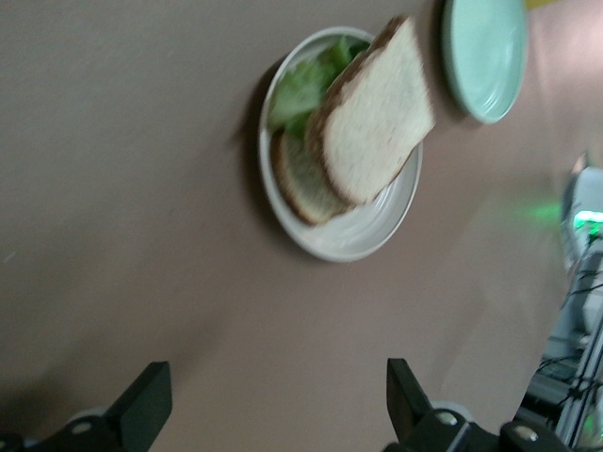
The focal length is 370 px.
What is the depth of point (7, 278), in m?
0.20
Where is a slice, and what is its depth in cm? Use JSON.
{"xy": [304, 188], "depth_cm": 30.8}
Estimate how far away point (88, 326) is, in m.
0.23
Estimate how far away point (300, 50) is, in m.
0.29
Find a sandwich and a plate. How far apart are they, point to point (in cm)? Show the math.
Sandwich: at (350, 115), depth ≈ 26.7 cm
Plate: at (354, 234), depth ≈ 36.7 cm
Offset across the image ≈ 9.0 cm
Depth offset = 36.7 - 26.7 = 10.0 cm
Distance = √(offset across the image² + depth offset²) = √(9.0² + 10.0²) = 13.5 cm
